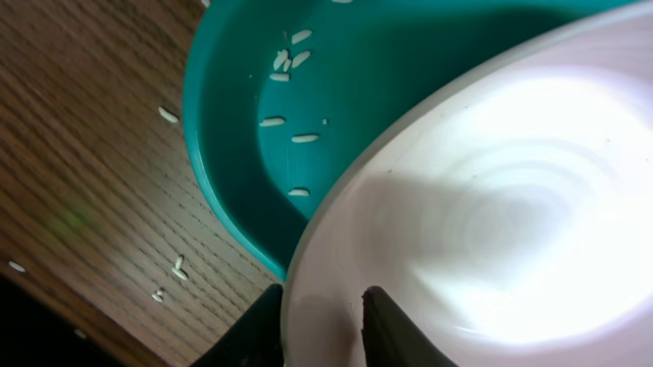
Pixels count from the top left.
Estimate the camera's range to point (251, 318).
7.2 cm.

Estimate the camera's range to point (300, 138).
9.8 cm.

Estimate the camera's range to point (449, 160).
8.9 cm.

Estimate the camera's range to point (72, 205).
12.2 cm.

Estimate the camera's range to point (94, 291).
13.8 cm.

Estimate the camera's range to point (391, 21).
8.4 cm.

